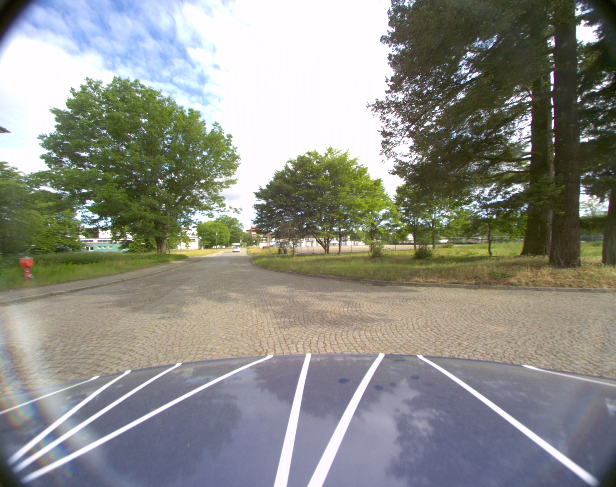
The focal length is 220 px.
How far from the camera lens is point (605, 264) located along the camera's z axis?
8.55 metres

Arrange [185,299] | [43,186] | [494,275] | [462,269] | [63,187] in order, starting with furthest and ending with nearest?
[63,187] → [43,186] → [462,269] → [494,275] → [185,299]

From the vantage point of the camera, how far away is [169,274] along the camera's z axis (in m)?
13.6

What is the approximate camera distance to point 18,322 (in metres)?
5.25

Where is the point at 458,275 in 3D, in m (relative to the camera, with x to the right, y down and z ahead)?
(6.11, 1.19, 8.88)

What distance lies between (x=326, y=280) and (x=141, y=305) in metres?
7.13

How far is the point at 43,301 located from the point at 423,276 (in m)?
14.4

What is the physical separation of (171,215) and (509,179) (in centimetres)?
2769

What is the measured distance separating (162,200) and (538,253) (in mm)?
26783

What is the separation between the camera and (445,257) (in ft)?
54.4

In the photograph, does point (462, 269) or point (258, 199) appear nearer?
point (462, 269)

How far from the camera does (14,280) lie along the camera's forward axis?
360 inches

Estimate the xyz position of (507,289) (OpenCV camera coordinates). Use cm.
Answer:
(671, 147, 732)

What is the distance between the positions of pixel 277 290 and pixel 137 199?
72.5ft

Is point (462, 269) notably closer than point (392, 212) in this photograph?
Yes

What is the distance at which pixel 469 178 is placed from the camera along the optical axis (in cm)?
1153

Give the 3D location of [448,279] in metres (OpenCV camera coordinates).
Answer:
(5.59, 1.34, 8.66)

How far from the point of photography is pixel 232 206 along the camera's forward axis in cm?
2852

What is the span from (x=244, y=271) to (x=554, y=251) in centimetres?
1529

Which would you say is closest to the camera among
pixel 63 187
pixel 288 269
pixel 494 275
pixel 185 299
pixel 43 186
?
pixel 185 299

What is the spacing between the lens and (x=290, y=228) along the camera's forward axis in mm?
19946

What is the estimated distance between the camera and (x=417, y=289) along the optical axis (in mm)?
8083

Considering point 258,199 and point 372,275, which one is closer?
point 372,275
